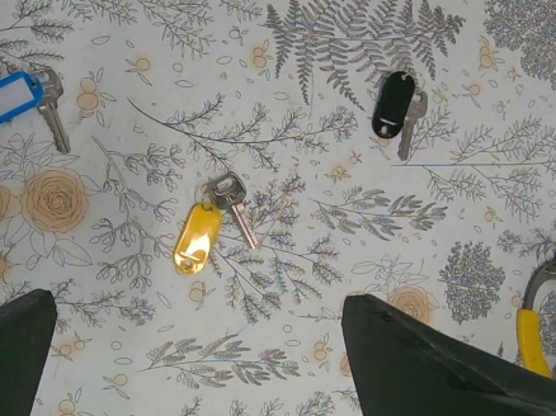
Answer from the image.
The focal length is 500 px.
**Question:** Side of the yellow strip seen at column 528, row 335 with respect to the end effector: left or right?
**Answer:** right

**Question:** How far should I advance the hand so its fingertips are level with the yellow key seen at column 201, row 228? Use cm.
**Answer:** 13.1cm

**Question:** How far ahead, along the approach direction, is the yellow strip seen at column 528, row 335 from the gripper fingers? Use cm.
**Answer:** 10.8cm

